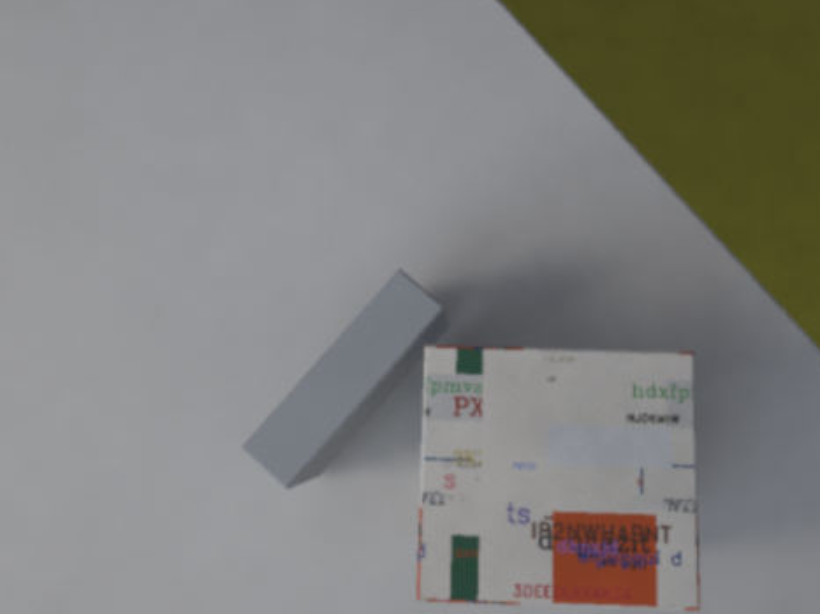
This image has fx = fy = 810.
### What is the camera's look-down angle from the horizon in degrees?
81°

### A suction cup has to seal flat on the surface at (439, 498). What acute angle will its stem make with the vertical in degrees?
0°

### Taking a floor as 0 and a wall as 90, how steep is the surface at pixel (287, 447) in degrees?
0°

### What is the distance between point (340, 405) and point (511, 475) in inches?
2.7 inches

